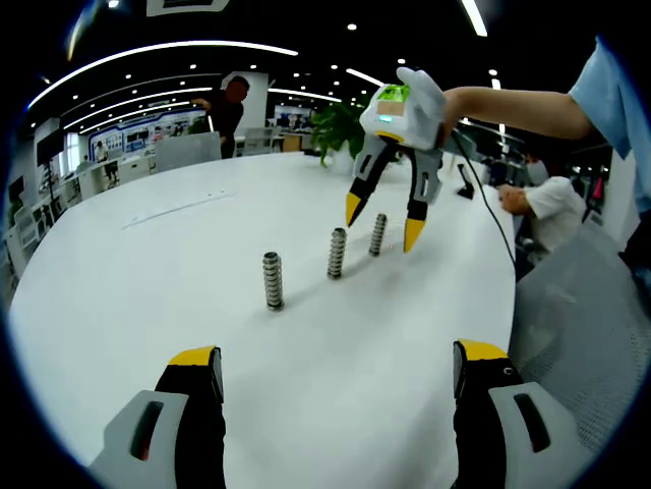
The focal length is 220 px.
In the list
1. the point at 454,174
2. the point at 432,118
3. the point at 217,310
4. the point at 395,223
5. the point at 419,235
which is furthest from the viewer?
the point at 454,174

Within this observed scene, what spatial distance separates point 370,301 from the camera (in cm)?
22.0

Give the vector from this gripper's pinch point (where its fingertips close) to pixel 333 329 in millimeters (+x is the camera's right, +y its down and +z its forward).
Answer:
(-5, 14, 69)

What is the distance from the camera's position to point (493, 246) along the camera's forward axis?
0.381 metres

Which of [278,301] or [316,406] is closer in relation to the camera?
[316,406]

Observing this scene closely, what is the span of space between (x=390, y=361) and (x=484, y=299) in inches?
6.81

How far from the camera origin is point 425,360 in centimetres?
15.9

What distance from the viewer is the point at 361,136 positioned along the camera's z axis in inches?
23.58

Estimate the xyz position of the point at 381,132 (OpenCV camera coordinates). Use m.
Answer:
(0.044, -0.107, 0.178)

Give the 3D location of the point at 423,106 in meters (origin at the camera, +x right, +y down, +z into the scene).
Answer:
(0.078, -0.124, 0.149)

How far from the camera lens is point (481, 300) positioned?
0.758 feet

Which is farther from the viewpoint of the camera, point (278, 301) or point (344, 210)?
point (344, 210)

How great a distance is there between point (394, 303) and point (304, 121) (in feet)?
20.679

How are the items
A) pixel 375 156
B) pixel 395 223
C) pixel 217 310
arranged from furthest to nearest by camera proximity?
pixel 395 223 → pixel 375 156 → pixel 217 310

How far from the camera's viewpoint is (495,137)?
146.45 inches

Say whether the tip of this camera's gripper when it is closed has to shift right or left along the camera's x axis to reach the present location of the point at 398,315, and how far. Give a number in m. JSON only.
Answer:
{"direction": "right", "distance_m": 0.061}

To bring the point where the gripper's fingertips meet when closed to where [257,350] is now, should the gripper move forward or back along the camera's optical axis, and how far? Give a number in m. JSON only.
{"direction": "forward", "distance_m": 0.039}

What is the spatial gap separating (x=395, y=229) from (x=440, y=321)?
21.2 centimetres

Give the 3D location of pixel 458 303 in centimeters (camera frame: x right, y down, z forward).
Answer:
(14.9, 6.6, 22.5)

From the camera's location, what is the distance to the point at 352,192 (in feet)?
0.909

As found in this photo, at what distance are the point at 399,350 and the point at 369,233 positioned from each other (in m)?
0.218

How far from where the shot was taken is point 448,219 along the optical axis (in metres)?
0.475

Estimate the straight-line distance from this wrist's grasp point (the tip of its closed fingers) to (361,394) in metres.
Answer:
0.054

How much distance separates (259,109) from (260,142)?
2.552 meters

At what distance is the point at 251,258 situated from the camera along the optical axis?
0.860ft

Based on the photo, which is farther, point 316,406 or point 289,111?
point 289,111

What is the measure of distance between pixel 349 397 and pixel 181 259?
26.0cm
